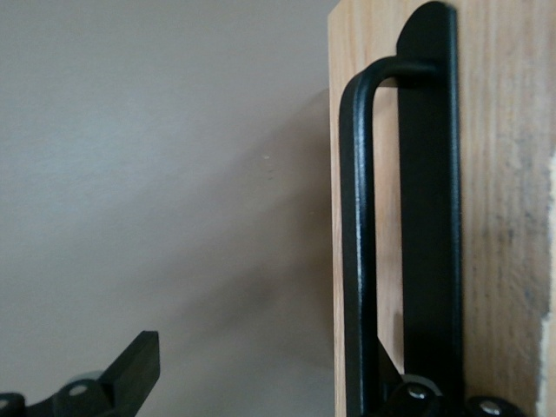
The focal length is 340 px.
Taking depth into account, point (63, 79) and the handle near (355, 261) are 31.2 cm apart.
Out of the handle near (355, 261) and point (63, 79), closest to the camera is the handle near (355, 261).
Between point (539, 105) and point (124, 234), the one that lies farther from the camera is point (124, 234).
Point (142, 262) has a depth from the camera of 31.9 cm.
